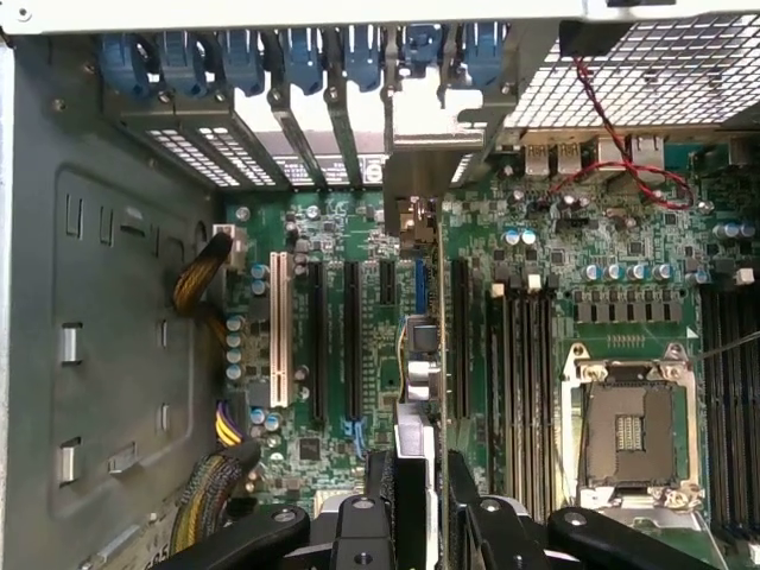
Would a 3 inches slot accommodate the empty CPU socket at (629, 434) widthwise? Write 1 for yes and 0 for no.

1

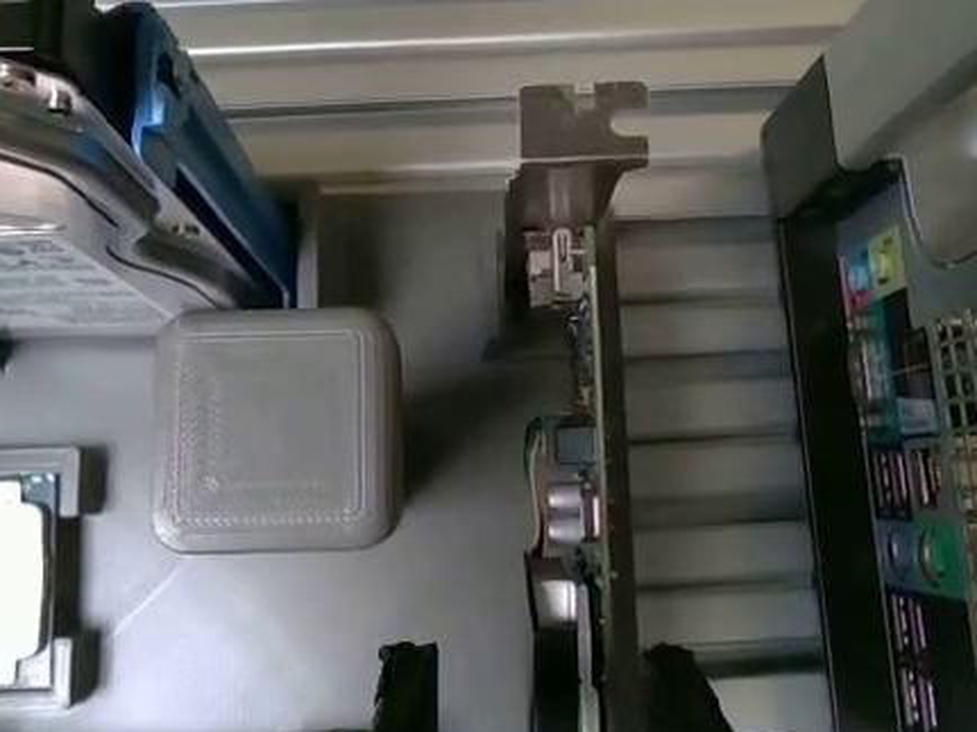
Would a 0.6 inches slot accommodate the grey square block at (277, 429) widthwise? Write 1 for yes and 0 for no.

0

